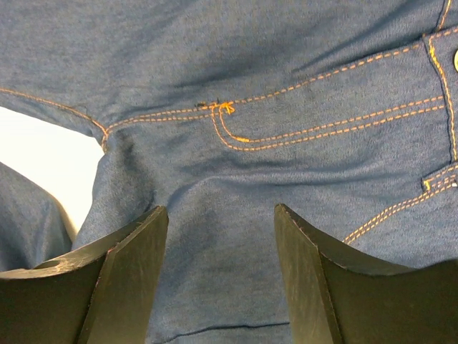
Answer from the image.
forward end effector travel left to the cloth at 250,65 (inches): 4.9
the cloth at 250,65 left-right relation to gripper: right
